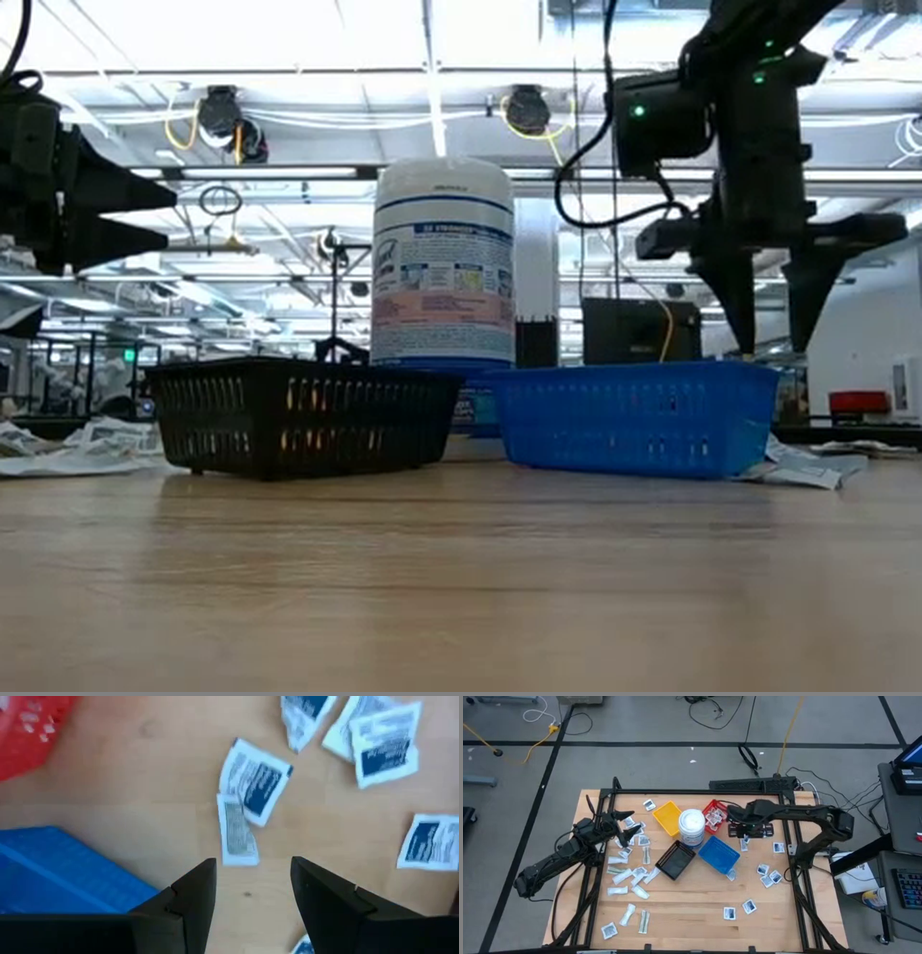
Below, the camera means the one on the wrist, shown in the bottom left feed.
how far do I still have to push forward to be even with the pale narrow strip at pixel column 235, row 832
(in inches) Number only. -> 2.7
